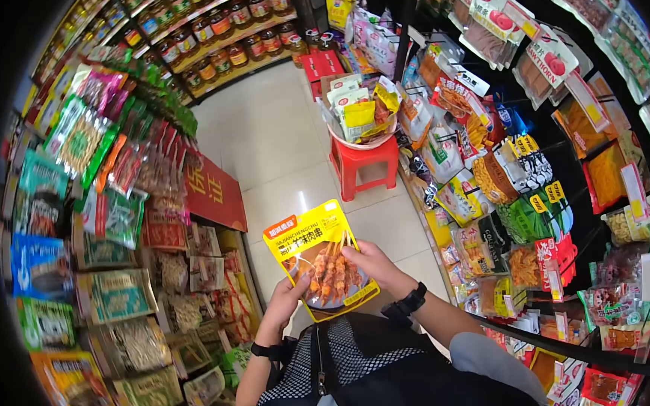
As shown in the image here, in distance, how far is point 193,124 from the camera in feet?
3.040

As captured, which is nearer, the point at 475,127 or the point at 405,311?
the point at 405,311

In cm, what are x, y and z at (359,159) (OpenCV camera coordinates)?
(16.6, -21.3, 109.7)

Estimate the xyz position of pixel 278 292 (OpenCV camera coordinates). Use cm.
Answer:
(-9.6, 17.9, 43.6)

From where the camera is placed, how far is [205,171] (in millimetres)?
1167

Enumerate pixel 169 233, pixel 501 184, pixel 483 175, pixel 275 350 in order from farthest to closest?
1. pixel 169 233
2. pixel 483 175
3. pixel 501 184
4. pixel 275 350

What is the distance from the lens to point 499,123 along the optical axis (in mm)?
498

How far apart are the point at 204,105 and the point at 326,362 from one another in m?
2.524

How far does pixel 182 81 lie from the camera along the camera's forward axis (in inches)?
64.05

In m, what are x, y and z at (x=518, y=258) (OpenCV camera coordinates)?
(0.653, 0.184, 0.564)

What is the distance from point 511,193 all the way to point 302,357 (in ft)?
2.374

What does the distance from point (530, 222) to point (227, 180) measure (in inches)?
61.82

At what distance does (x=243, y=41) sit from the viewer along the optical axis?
1599mm

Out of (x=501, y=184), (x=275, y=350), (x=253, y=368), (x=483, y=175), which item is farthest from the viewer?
(x=483, y=175)

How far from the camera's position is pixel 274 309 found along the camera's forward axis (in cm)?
41.0

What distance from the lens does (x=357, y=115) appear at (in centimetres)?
94.3

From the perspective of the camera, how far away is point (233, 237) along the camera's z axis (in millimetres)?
1309

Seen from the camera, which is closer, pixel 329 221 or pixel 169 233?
pixel 329 221

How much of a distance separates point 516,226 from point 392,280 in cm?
48.3

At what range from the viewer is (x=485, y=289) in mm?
793

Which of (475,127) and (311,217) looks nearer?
(311,217)

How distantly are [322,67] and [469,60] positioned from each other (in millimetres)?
1260

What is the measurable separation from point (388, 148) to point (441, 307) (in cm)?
84.6
